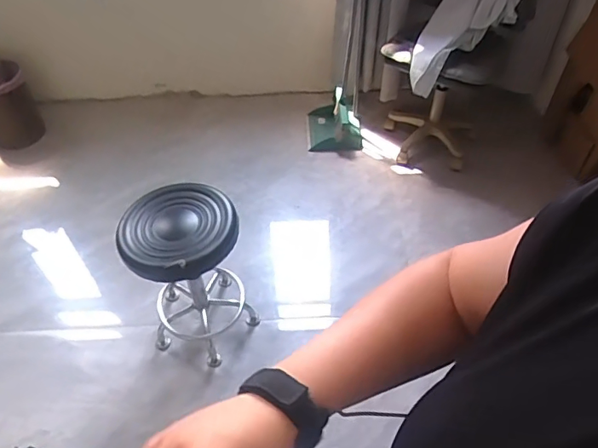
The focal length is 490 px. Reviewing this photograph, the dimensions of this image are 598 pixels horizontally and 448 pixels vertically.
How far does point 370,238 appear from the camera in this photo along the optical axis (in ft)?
6.772

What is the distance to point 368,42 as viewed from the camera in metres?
2.297

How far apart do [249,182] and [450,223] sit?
91.2cm

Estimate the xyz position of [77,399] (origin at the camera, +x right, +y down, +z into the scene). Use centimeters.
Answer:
(-73.9, 58.5, 165.1)

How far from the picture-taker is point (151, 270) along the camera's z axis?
132.0cm

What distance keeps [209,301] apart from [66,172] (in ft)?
3.910

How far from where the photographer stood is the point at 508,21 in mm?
1968

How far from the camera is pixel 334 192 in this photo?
2270 mm

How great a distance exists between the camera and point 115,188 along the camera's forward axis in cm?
230.8

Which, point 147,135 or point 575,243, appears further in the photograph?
point 147,135

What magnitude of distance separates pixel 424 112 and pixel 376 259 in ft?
3.261

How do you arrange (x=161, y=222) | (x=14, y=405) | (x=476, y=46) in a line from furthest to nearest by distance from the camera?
(x=476, y=46) → (x=14, y=405) → (x=161, y=222)

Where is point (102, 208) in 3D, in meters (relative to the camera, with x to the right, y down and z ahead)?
(-0.898, -0.072, 2.260)

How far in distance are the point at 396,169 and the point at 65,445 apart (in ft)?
5.569

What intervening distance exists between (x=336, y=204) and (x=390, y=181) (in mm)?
283

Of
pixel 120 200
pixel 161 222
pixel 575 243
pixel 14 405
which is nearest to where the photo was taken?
pixel 575 243

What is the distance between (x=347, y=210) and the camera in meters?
2.126

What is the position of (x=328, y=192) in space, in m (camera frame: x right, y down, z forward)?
(0.135, -0.143, 2.264)

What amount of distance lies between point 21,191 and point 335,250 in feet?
4.867

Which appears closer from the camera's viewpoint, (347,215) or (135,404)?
(135,404)

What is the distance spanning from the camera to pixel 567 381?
0.215m

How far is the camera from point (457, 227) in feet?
6.644

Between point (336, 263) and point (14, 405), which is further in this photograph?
point (336, 263)
